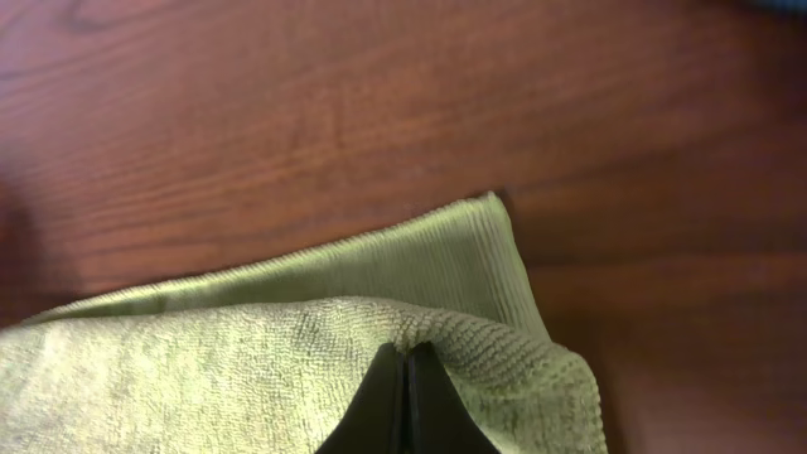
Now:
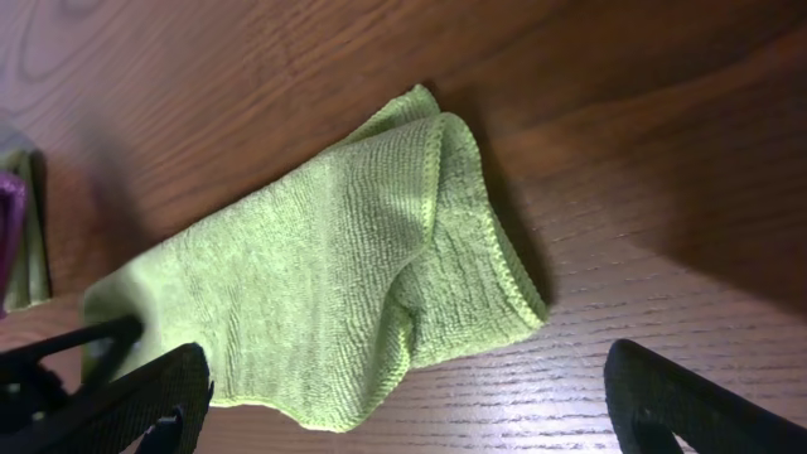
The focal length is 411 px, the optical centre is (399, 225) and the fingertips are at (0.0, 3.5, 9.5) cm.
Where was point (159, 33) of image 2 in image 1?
[181, 69]
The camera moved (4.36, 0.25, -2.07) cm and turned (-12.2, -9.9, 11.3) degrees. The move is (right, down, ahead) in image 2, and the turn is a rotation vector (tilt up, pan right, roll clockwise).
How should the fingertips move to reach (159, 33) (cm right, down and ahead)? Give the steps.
Same point in image 1: (181, 69)
Lens distortion: small
Without the rotation = (181, 69) rotated by (12.2, 9.9, -11.3) degrees = (215, 19)
Shift in x = 215 − 159 = 56 px
Pixels from centre = 215 − 399 = -184 px
Depth = (focal length × move right − pixels from centre × move ahead) / shift = (411 × 4.36 − (-184) × (-2.07)) / 56 = (1791.96 − 380.88) / 56 = 1411.08 / 56 = 25.2 cm
Right of the camera ≈ -14.9 cm
Down from the camera ≈ -11.9 cm
Offset = (right, down, depth) − fingertips = (-14.9, -11.9, 25.2) − (0.0, 3.5, 9.5) = (-14.9, -15.4, 15.7) cm
Between the fingers? no
